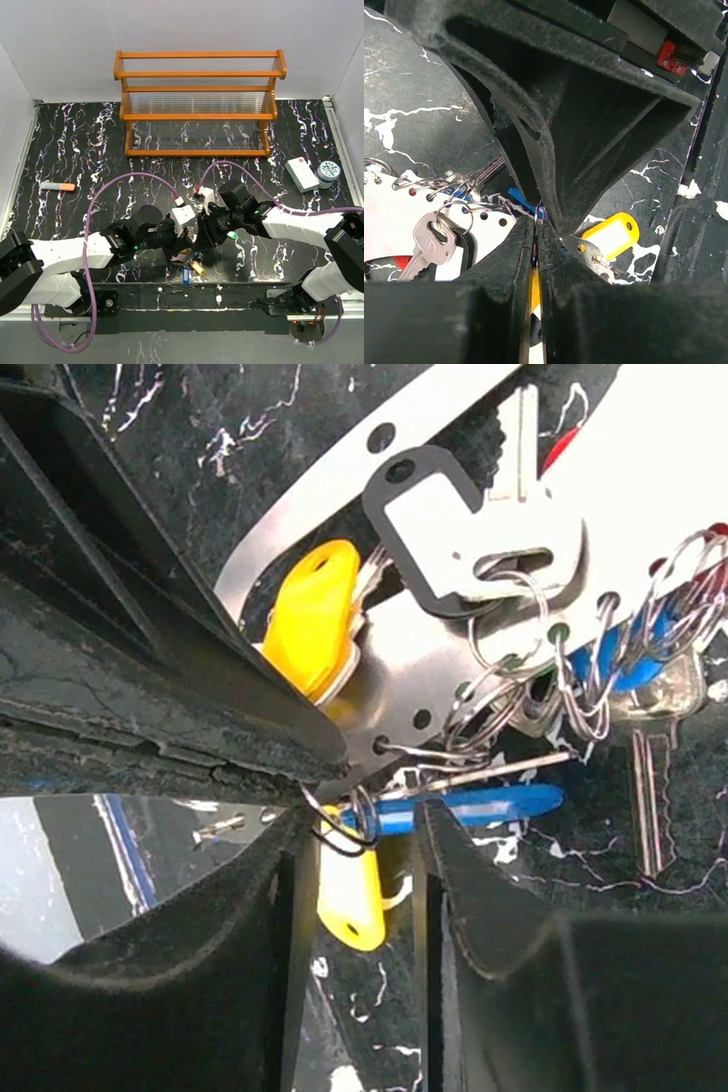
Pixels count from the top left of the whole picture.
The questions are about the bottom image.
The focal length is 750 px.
The photo places the spot at (382, 685) at a depth of 149 mm.
In this photo, of the yellow tag near (354, 900) and the spot at (137, 531), the one closer to the camera is the spot at (137, 531).
In camera coordinates, the spot at (425, 622) has a depth of 147 mm.
Between the spot at (48, 390) and the spot at (254, 402), the one that comes first in depth is the spot at (48, 390).
In camera coordinates, the spot at (312, 641) has a depth of 150 mm.
The camera sees the spot at (354, 706) at a depth of 152 mm.
